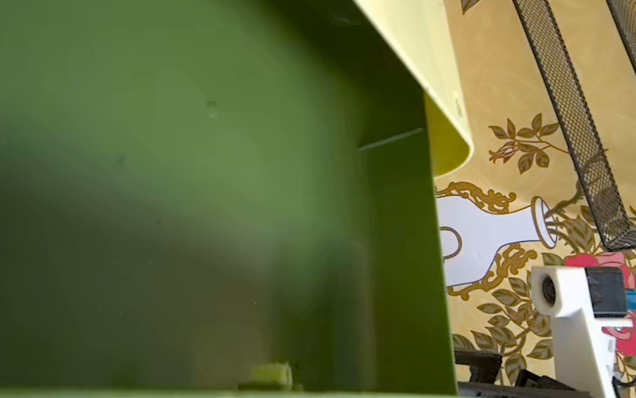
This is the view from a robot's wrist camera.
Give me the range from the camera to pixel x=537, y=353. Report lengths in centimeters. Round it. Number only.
66
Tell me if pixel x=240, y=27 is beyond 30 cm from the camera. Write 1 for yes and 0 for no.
0
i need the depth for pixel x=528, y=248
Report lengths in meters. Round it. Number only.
0.65
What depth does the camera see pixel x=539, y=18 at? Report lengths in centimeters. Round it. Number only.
61
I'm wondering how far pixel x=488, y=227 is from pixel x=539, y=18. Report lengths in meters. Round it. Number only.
0.27
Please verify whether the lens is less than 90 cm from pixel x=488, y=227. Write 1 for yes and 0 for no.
1
